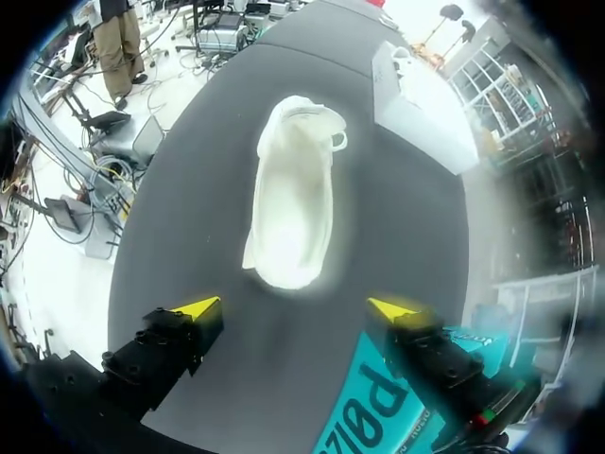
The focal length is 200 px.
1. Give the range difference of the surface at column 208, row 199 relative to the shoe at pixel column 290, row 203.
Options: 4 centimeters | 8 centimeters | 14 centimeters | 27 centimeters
8 centimeters
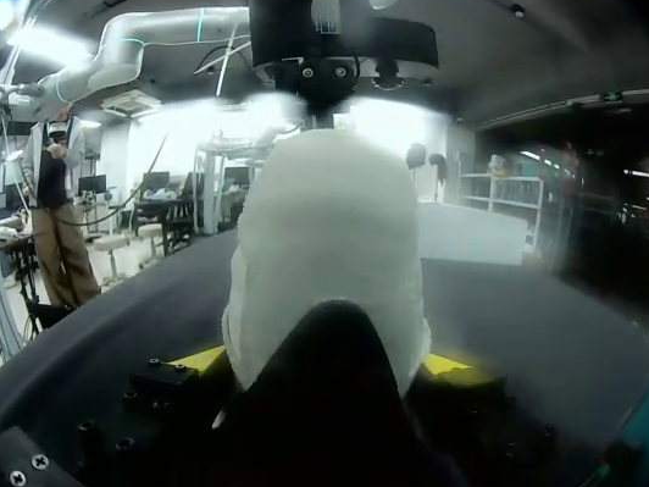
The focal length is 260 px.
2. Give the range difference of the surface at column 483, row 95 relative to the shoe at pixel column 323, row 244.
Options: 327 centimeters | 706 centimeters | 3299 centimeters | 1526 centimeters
327 centimeters
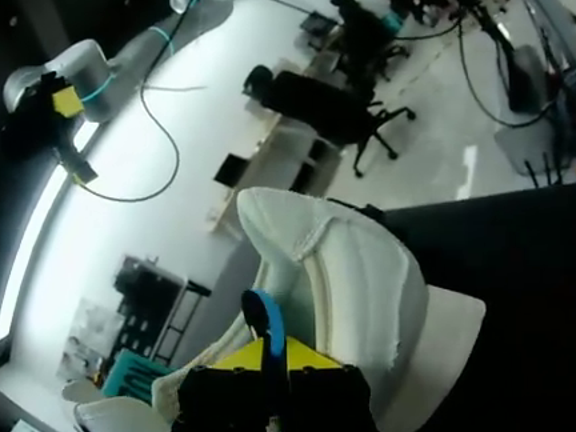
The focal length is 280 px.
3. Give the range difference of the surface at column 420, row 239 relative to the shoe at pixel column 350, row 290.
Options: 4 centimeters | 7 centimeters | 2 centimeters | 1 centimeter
7 centimeters
